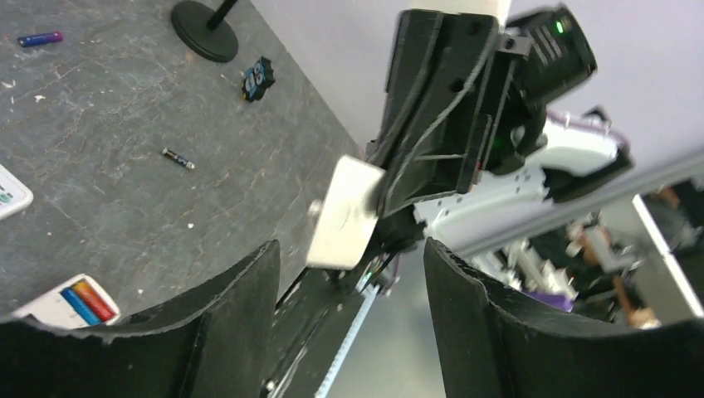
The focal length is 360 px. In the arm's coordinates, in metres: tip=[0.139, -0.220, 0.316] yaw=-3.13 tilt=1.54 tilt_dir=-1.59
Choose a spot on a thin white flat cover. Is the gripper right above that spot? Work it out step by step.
Thin white flat cover: pixel (344, 211)
Where the gripper would land: (333, 255)
Error right in the image ≈ -0.004 m
Error up in the image ≈ 0.016 m
Image right, in the arm's axes = (cos(yaw), sin(yaw)) = (cos(-3.13), sin(-3.13)) = (-1.000, -0.012)
Image up, in the arm's axes = (-sin(yaw), cos(yaw)) = (0.012, -1.000)
Move = error right × image right + error up × image up = -0.004 × (-1.000, -0.012) + 0.016 × (0.012, -1.000) = (0.004, -0.016) m
Target = tip + move = (0.139, -0.220) + (0.004, -0.016) = (0.143, -0.236) m
Length of the move = √(0.004² + (-0.016)²) = 0.016 m
Lined up (within 0.02 m)? 0.016 < 0.02, so yes
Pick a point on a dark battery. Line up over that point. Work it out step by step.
Dark battery: pixel (178, 158)
Where the gripper would land: (333, 255)
Error right in the image ≈ -0.023 m
Error up in the image ≈ 0.247 m
Image right, in the arm's axes = (cos(yaw), sin(yaw)) = (cos(-3.13), sin(-3.13)) = (-1.000, -0.012)
Image up, in the arm's axes = (-sin(yaw), cos(yaw)) = (0.012, -1.000)
Move = error right × image right + error up × image up = -0.023 × (-1.000, -0.012) + 0.247 × (0.012, -1.000) = (0.026, -0.247) m
Target = tip + move = (0.139, -0.220) + (0.026, -0.247) = (0.165, -0.467) m
Length of the move = √(0.026² + (-0.247)²) = 0.248 m
Already lined up (within 0.02 m)? 0.248 ≥ 0.02, so no
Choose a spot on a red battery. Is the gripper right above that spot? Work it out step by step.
Red battery: pixel (98, 303)
Where the gripper would land: (333, 255)
Error right in the image ≈ -0.040 m
Error up in the image ≈ 0.047 m, after correcting for the viewing angle (in raw pixels, the point is below the landing spot)
Image right, in the arm's axes = (cos(yaw), sin(yaw)) = (cos(-3.13), sin(-3.13)) = (-1.000, -0.012)
Image up, in the arm's axes = (-sin(yaw), cos(yaw)) = (0.012, -1.000)
Move = error right × image right + error up × image up = -0.040 × (-1.000, -0.012) + 0.047 × (0.012, -1.000) = (0.041, -0.047) m
Target = tip + move = (0.139, -0.220) + (0.041, -0.047) = (0.180, -0.267) m
Length of the move = √(0.041² + (-0.047)²) = 0.062 m
Lined up (within 0.02 m)? 0.062 ≥ 0.02, so no
